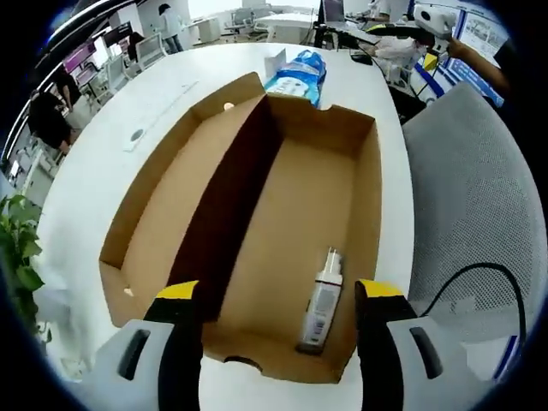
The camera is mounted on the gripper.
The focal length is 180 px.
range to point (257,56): 19.2 inches
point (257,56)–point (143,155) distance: 20.5 inches
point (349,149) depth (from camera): 10.2 inches
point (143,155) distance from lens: 11.1 inches
